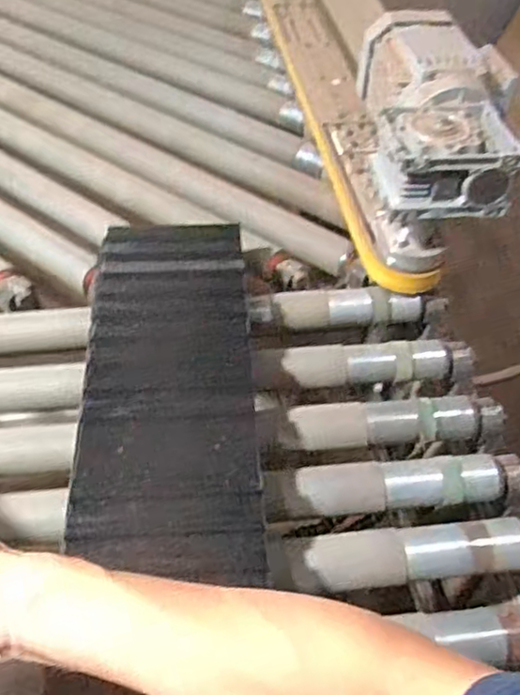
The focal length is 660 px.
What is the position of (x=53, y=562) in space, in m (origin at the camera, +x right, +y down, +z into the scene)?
(-0.124, 0.129, 0.397)

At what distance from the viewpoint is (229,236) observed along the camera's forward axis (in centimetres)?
86.1

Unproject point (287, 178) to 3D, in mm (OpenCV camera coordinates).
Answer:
(46, -279, 1076)

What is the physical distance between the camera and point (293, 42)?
4.186 feet

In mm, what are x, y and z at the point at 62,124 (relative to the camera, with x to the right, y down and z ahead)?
(-371, -418, 1207)

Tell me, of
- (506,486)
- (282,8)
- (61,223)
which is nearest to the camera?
(506,486)

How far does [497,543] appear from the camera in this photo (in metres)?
0.66

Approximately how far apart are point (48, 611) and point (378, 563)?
0.35 metres

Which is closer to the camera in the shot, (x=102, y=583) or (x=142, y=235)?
(x=102, y=583)

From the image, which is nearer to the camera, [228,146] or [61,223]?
[61,223]

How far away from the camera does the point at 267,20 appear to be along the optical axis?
56.84 inches

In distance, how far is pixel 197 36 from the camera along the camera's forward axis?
56.99 inches

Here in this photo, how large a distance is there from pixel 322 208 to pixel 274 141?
215 mm

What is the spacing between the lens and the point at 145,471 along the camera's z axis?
0.62m

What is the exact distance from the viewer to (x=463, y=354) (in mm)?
838

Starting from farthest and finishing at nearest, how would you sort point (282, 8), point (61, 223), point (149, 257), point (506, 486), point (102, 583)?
point (282, 8), point (61, 223), point (149, 257), point (506, 486), point (102, 583)

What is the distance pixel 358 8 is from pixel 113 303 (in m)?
1.58

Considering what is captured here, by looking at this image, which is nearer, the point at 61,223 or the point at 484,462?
the point at 484,462

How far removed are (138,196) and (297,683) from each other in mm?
824

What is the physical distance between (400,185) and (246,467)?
0.36 m

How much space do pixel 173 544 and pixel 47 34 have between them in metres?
1.30

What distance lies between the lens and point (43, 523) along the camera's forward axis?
63.5 centimetres

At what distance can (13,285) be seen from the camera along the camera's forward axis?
88.6cm
